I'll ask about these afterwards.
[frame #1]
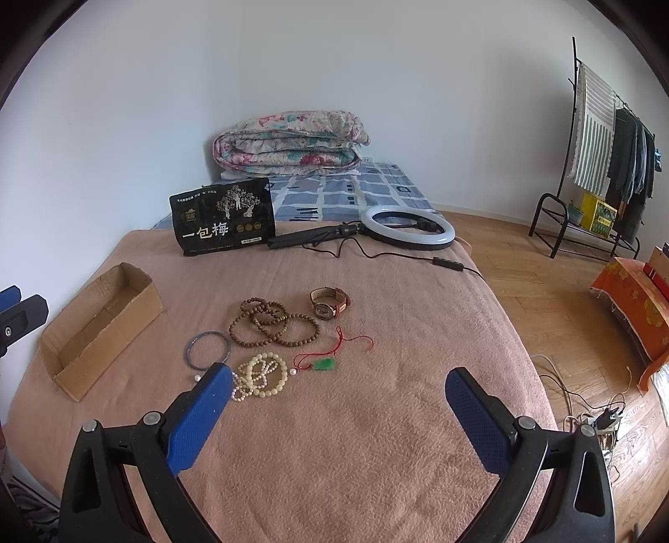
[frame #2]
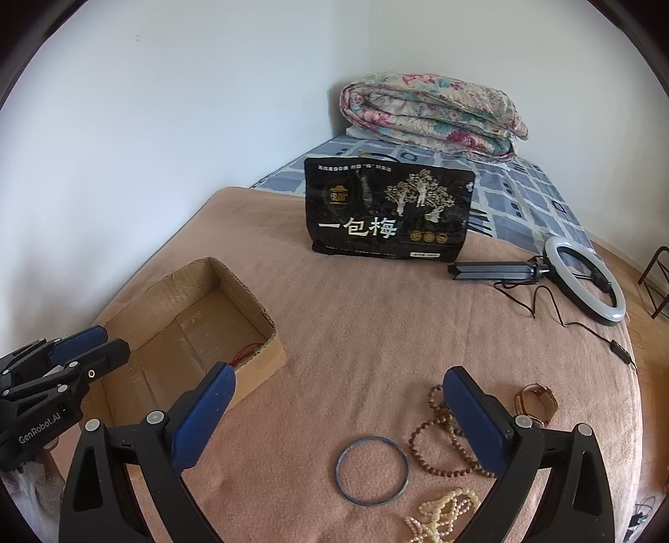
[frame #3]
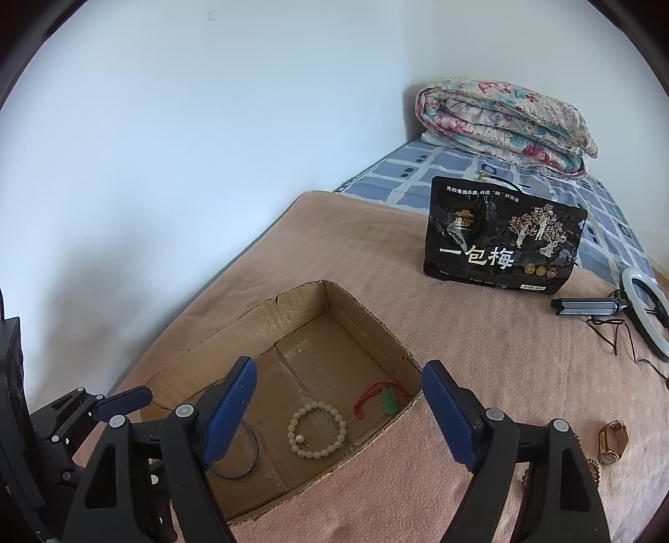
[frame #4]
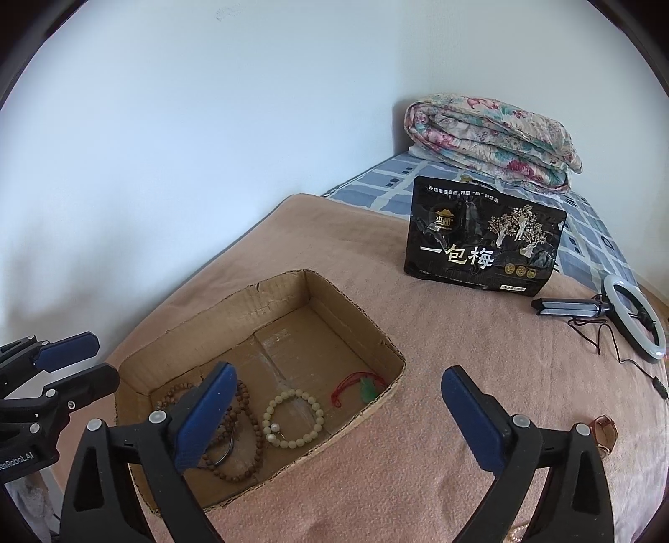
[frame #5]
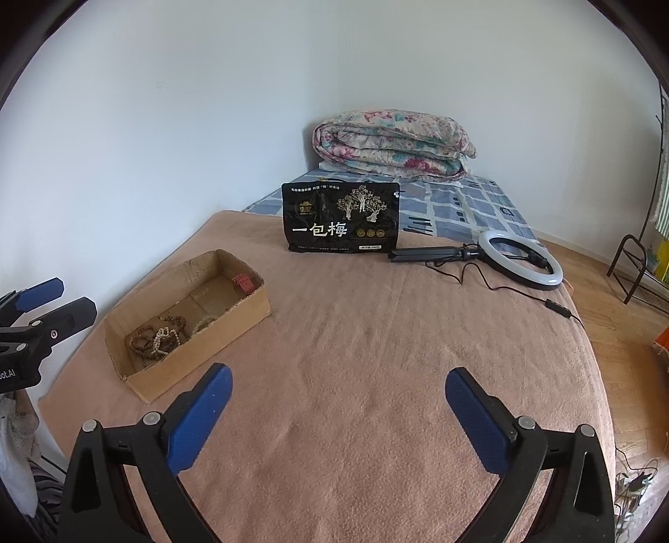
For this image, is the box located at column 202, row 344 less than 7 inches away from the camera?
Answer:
No
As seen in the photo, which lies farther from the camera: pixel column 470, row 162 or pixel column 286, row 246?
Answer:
Pixel column 470, row 162
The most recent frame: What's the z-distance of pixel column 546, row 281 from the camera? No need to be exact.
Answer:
17 inches
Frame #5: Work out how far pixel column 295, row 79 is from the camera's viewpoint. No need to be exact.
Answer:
33 inches
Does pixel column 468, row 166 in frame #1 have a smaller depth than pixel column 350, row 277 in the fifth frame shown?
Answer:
No
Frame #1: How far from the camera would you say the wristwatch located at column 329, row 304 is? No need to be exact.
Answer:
16 inches
